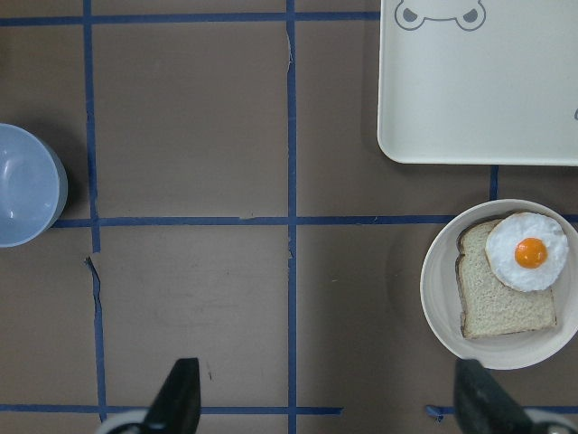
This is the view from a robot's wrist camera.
Question: L/R offset to the bread from the tips in meters?
Answer: Probably 0.225 metres to the right.

Question: In the photo, does the plate located at (517, 350) appear to the left of the hand?
Answer: no

Question: The fried egg: left or right of the hand?
Answer: I'm going with right.

Question: Along the approach direction, how far is the plate located at (517, 350) past the fingertips in meters?
Answer: 0.324 metres.

